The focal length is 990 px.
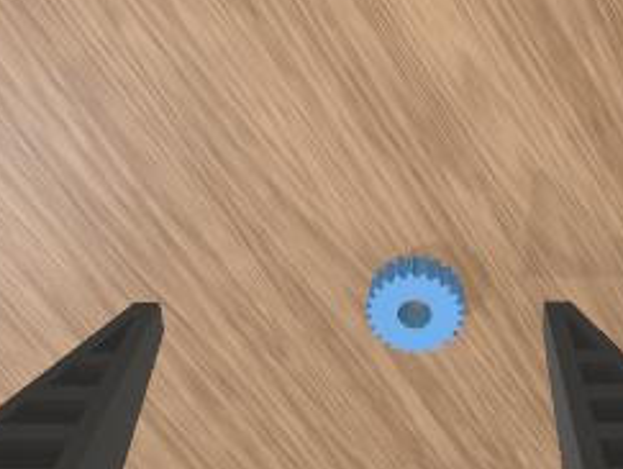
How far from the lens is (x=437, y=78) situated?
1.245ft

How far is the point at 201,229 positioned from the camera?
43.3 cm

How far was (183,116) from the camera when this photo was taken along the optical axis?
40.5 centimetres

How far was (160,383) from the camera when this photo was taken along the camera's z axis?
0.48 m

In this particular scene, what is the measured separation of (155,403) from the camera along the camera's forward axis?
489 mm

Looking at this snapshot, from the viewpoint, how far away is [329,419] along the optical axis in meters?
0.48

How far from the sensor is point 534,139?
38.7 centimetres

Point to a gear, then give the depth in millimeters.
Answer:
(421,288), 414 millimeters
